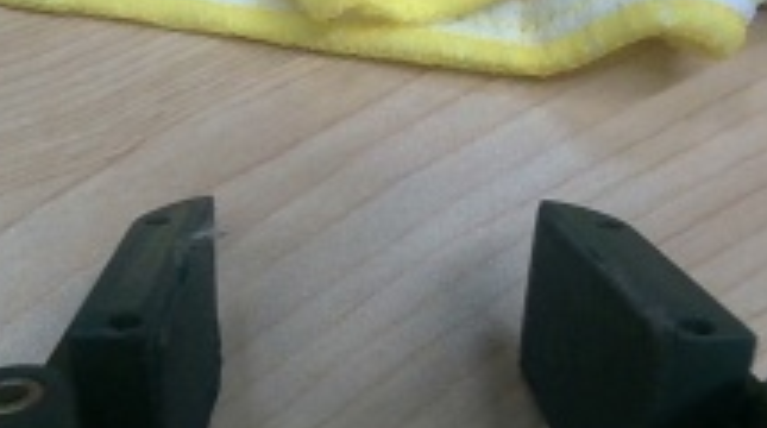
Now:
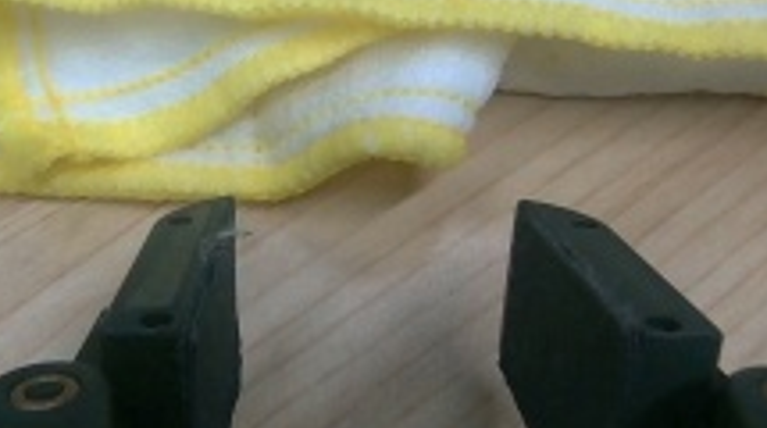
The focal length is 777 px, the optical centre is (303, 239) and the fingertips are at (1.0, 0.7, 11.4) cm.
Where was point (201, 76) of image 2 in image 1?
out of view
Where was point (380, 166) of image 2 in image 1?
[656, 49]
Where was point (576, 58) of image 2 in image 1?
out of view
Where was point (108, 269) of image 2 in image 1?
[382, 121]
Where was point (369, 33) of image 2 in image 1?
out of view
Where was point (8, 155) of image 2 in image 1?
[295, 3]
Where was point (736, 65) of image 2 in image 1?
out of view
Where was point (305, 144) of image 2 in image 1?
[583, 21]
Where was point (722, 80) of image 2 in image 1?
out of view
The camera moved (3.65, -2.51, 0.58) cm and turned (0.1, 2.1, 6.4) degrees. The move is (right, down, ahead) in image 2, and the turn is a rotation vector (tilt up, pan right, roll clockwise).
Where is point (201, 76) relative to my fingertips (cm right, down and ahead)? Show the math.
Match in image 1: out of view, so can't triangulate
Depth ≈ 12.6 cm
Right of the camera = (x - centre x) × depth / focal length = (201 - 303) × 12.6 / 777 = -1.7 cm
Down from the camera = (y - centre y) × depth / focal length = (76 - 239) × 12.6 / 777 = -2.6 cm
Offset = (right, down, depth) - fingertips = (-1.7, -2.6, 12.6) - (1.0, 0.7, 11.4) = (-2.7, -3.3, 1.2) cm
Between the fingers? no
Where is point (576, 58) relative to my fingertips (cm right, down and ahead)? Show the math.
Match in image 1: out of view, so can't triangulate
Depth ≈ 12.7 cm
Right of the camera = (x - centre x) × depth / focal length = (576 - 303) × 12.7 / 777 = 4.5 cm
Down from the camera = (y - centre y) × depth / focal length = (58 - 239) × 12.7 / 777 = -3.0 cm
Offset = (right, down, depth) - fingertips = (4.5, -3.0, 12.7) - (1.0, 0.7, 11.4) = (3.5, -3.7, 1.3) cm
Between the fingers? no
